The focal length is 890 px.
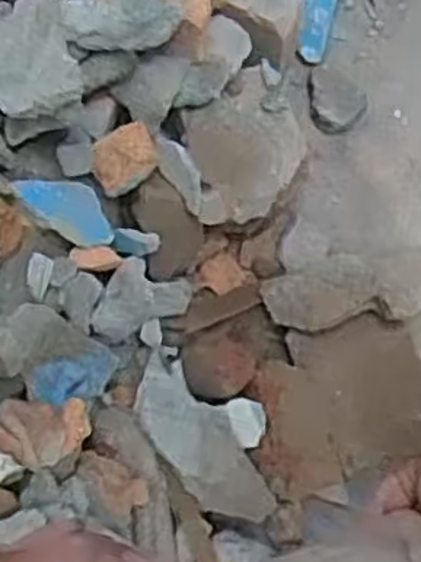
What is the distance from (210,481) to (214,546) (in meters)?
0.060

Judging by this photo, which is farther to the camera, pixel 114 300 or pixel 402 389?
pixel 402 389

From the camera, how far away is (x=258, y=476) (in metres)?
0.742

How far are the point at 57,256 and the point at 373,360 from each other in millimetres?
303

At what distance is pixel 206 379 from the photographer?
75.3 cm

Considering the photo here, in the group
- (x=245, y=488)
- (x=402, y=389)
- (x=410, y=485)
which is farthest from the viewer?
(x=402, y=389)

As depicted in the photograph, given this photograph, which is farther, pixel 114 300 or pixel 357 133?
pixel 357 133

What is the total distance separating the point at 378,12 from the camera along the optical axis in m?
0.904

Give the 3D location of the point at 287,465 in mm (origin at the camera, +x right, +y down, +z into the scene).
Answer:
(64, 150, 751)

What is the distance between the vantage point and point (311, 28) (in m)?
0.887

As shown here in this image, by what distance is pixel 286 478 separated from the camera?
2.470 ft

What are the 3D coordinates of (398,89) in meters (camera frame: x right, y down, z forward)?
(0.194, -0.197, 0.894)

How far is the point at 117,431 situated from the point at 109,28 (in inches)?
12.87

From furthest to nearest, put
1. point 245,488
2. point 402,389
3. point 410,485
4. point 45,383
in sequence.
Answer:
point 402,389 → point 245,488 → point 45,383 → point 410,485

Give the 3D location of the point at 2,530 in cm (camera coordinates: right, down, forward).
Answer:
(-13.4, 15.9, 59.6)

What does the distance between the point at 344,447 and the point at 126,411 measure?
19.1 centimetres

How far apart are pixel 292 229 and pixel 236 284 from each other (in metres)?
0.078

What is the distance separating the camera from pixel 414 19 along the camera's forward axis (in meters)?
0.907

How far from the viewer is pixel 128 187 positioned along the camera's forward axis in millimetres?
727

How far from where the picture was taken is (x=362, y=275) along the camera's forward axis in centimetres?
81.9

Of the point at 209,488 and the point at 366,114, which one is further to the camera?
the point at 366,114

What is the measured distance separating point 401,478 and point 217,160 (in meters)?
0.350

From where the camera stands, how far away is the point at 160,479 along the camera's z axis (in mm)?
757
